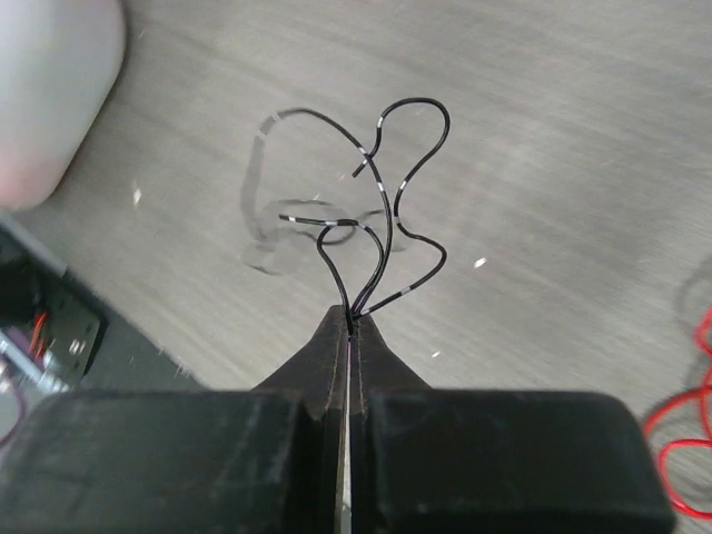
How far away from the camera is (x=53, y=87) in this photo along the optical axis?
304 millimetres

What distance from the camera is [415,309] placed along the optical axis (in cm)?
26.9

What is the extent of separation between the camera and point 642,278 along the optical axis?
220 millimetres

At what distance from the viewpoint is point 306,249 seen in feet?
0.969

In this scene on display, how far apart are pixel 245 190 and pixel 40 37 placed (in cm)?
15.8

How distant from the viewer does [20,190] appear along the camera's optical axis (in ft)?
1.151

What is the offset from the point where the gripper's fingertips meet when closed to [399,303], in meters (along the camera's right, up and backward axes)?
(0.029, -0.005, -0.123)

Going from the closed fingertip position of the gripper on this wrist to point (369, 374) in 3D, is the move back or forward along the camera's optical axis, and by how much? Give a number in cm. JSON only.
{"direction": "back", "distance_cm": 6.1}

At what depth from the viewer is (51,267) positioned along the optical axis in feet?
1.325

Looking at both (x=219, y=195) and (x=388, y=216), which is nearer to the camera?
(x=388, y=216)

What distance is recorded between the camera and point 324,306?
294 millimetres

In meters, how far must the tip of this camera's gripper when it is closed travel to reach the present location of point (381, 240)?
0.130

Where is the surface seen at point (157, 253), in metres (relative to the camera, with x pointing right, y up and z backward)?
(-0.161, 0.011, -0.349)

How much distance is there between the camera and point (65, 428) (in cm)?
3.2

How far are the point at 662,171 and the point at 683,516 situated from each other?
6.94 inches

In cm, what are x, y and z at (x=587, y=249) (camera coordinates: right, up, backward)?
(12.2, 0.9, -22.9)

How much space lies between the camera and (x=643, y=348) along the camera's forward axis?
22.3 centimetres

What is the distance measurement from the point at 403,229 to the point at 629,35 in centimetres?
15.1

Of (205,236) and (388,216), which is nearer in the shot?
(388,216)

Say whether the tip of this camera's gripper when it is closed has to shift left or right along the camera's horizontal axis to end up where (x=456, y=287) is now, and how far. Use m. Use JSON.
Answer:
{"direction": "right", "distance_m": 0.061}

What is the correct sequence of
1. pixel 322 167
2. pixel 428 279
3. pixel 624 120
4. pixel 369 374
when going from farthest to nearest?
1. pixel 322 167
2. pixel 428 279
3. pixel 624 120
4. pixel 369 374

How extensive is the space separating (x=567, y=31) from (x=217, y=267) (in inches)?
10.53

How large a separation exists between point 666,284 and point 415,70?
0.178 m

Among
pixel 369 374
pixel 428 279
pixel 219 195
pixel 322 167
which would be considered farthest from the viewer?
pixel 219 195

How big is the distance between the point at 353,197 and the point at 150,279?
0.191m

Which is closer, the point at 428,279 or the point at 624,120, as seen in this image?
the point at 624,120

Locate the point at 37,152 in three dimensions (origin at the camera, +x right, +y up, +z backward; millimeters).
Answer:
(-248, 88, -334)
